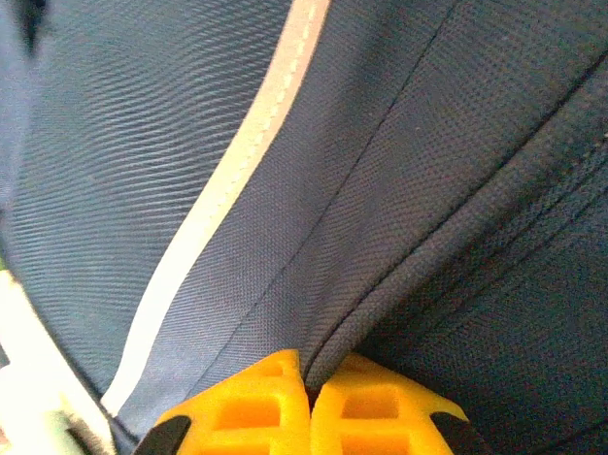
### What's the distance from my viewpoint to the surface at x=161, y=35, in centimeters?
11.0 cm.

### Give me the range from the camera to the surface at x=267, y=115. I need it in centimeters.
10.3 cm.

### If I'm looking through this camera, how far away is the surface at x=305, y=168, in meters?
0.098 m.

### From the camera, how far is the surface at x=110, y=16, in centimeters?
12.2 cm.

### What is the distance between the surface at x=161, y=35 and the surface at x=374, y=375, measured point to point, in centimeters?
10.8 cm.

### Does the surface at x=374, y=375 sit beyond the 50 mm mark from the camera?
Yes.

